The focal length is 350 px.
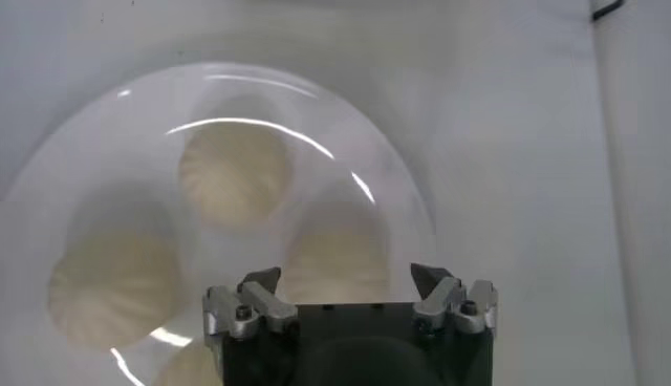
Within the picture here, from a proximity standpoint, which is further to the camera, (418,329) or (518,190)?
(518,190)

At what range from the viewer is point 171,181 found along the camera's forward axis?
27.4 centimetres

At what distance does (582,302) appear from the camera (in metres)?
0.304

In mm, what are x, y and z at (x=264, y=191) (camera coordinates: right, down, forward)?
(-60, -6, 282)

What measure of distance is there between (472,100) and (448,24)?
0.078 meters

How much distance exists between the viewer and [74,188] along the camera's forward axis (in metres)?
0.255

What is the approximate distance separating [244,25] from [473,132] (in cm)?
22.8

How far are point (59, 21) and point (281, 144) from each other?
0.215 meters

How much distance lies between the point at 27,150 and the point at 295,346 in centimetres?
28.4

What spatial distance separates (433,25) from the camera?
32.8 centimetres

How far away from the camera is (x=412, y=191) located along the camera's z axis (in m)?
0.285

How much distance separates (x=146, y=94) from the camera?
26.4 centimetres

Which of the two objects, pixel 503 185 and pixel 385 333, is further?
pixel 503 185

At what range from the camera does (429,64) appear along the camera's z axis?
12.65 inches

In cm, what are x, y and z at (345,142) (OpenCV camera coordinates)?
(0.6, -4.7, 28.8)

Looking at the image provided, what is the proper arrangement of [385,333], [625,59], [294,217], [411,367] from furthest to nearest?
1. [625,59]
2. [294,217]
3. [385,333]
4. [411,367]

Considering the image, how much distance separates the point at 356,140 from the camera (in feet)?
0.941

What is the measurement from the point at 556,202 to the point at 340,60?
23.7cm

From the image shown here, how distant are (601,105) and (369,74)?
0.234 m

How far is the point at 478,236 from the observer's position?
302mm

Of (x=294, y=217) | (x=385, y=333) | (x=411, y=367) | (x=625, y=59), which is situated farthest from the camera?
(x=625, y=59)

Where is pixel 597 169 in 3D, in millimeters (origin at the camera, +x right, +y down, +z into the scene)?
(247, -28, 325)

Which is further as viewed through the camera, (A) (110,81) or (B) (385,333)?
(A) (110,81)
